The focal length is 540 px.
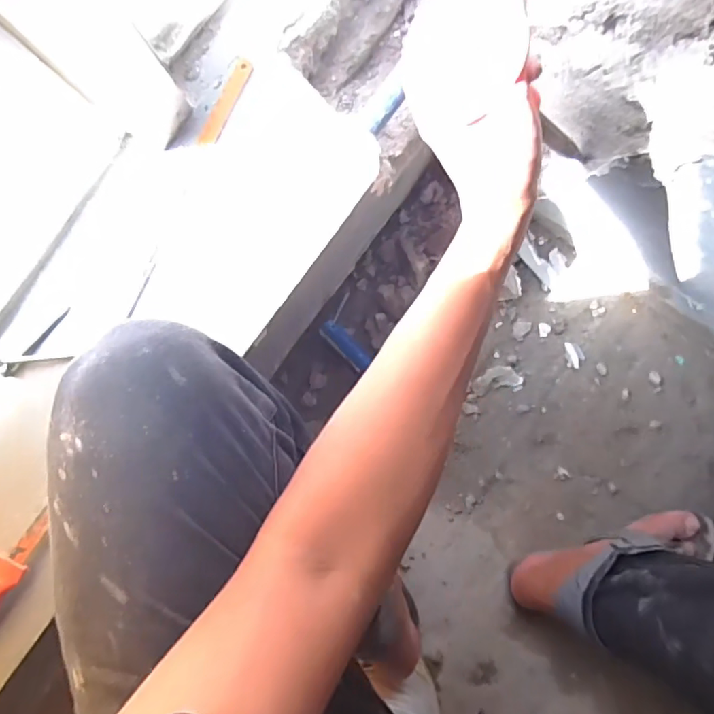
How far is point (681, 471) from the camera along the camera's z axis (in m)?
0.646

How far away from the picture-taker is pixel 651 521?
62.9 centimetres

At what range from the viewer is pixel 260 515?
0.972ft

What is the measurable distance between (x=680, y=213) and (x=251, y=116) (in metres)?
0.369

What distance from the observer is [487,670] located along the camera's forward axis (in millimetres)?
659

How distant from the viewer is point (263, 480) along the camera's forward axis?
301 millimetres

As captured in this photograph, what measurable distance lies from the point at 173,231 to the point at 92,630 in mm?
265

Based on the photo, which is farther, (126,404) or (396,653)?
(396,653)

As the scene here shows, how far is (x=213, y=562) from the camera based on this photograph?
0.279m

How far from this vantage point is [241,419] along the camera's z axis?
29.7cm

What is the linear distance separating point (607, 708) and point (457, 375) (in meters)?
0.586

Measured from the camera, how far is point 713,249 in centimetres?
46.7

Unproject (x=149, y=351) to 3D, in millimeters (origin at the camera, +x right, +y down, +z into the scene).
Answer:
(-107, -3, 279)

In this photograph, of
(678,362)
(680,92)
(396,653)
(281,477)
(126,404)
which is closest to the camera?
(126,404)

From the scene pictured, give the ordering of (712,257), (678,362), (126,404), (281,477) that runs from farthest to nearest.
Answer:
(678,362)
(712,257)
(281,477)
(126,404)

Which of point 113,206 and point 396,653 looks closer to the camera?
point 113,206

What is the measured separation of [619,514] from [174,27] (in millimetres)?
671

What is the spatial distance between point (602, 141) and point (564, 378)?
0.974 feet

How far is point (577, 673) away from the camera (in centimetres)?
65.0

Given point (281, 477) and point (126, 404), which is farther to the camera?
point (281, 477)

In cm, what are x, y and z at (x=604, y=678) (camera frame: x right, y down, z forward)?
(30.5, 39.7, 64.4)

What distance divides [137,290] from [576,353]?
1.635ft

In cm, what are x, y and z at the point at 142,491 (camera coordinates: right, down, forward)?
(-10.6, 6.6, 26.7)
